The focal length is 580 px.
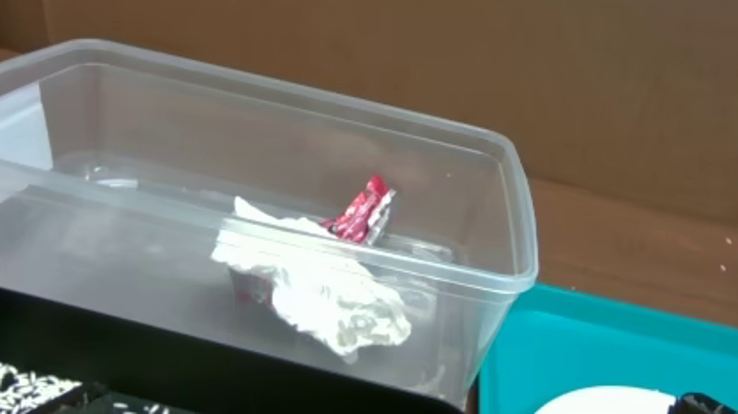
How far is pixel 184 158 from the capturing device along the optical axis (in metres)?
0.439

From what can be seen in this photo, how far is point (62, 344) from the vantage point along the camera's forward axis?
0.278 meters

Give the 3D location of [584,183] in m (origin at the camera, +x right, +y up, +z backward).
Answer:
(0.234, 0.026, -0.613)

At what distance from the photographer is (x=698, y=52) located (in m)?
0.527

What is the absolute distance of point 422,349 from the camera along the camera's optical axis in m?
0.288

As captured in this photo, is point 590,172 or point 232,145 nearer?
point 232,145

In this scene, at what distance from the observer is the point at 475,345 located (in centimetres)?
27.6

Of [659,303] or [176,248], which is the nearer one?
[176,248]

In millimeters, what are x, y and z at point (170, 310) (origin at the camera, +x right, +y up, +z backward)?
(-101, -53, -297)

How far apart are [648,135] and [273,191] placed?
0.386 metres

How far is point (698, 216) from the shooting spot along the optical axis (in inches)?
23.83

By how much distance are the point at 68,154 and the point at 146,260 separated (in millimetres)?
177

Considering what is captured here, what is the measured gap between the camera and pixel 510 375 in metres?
0.344

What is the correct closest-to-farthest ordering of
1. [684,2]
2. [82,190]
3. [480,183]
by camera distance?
[82,190], [480,183], [684,2]

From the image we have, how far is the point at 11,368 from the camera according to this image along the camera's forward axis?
285mm

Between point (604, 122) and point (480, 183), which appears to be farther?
point (604, 122)

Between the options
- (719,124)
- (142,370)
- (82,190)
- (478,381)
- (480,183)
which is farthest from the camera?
(719,124)

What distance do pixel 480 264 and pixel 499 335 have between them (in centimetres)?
5.3

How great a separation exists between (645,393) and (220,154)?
32.8 centimetres

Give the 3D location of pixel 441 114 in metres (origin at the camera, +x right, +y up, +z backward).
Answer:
(0.078, 0.099, -0.611)

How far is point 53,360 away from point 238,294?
0.095 meters

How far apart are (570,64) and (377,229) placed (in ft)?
0.977

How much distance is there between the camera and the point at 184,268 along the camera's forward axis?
0.918ft
